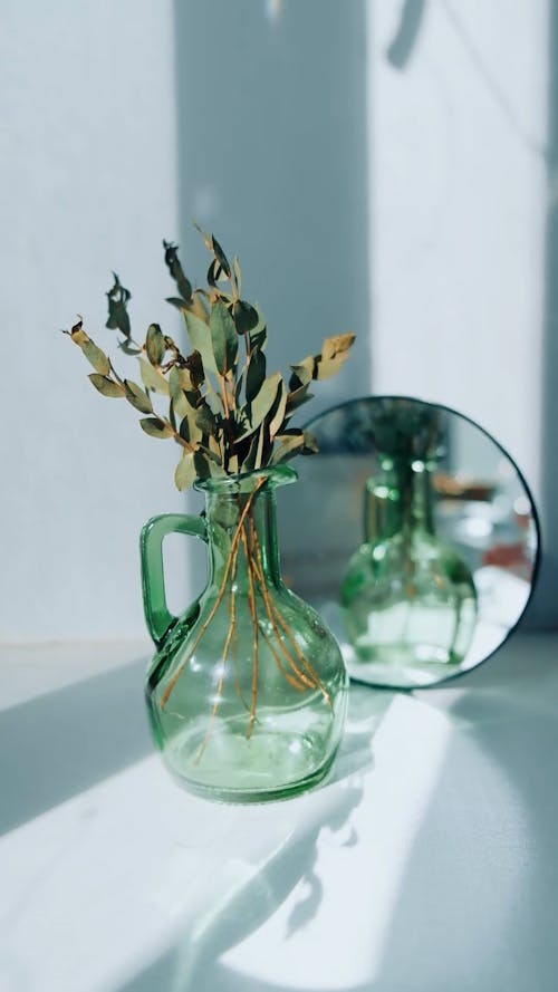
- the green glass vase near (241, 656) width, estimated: 9.5 centimetres.
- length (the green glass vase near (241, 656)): 16.5 centimetres.
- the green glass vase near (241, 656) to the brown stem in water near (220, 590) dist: 3.7 centimetres.
